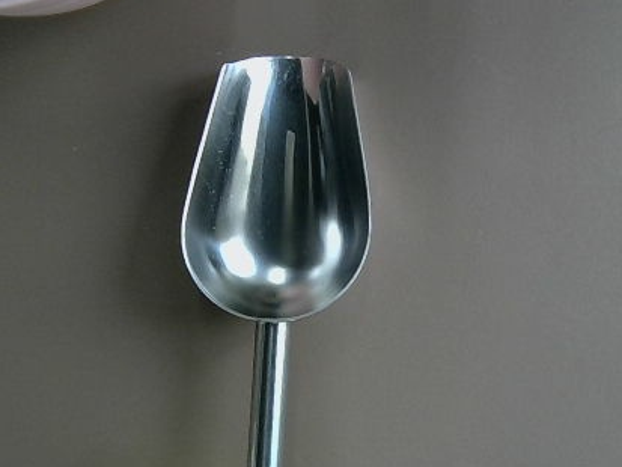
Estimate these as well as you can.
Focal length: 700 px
Which has the lower depth value, point column 262, row 383 or point column 146, row 402? Answer in a sentence. When point column 262, row 383 and point column 146, row 402 are compared by distance to the camera, the closer is point column 262, row 383.
In this picture, how far from the camera is point column 496, row 44? Answer in a sentence. In this image, the depth of point column 496, row 44 is roughly 382 millimetres.
Next, the distance between point column 146, row 402 and point column 446, row 139. Answer in a sentence. The actual distance between point column 146, row 402 and point column 446, row 139 is close to 230 millimetres.
How far from the camera would you say point column 140, row 321 is? Answer in a sentence. In camera coordinates, point column 140, row 321 has a depth of 410 millimetres.
